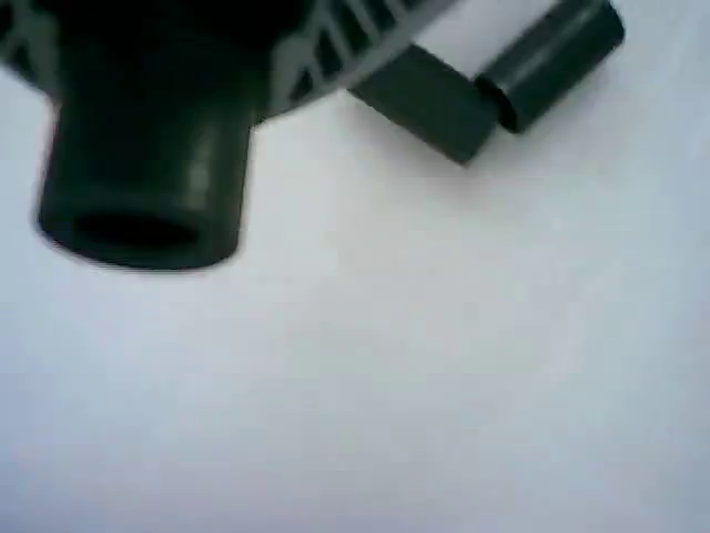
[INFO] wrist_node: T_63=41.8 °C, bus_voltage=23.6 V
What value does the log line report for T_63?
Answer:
41.8 °C
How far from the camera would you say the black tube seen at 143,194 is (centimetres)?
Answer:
5.8 centimetres
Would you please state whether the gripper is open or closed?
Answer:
The gripper appears to be closed around an object.
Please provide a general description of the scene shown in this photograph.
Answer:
Part of a gripper with ribbed, slatted sides is visible at the upper left, together with a dark, hollow cylindrical piece. Other dark pieces rest on a plain, pale surface towards the upper right. The remainder of the surface is empty, and the image is somewhat blurred.
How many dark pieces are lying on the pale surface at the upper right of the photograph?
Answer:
Two pieces.
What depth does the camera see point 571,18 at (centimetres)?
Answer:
24.6 centimetres
